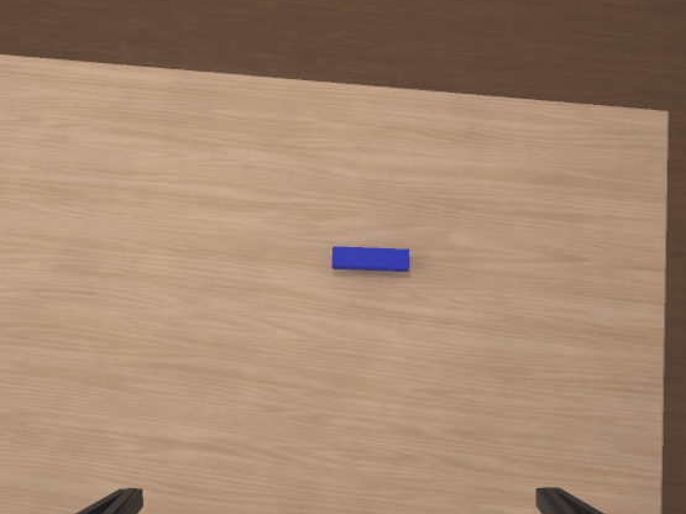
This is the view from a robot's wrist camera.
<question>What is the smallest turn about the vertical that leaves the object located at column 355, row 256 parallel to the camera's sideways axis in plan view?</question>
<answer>3°</answer>
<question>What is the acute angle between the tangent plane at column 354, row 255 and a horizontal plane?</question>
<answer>0°</answer>
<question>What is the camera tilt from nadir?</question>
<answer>15°</answer>
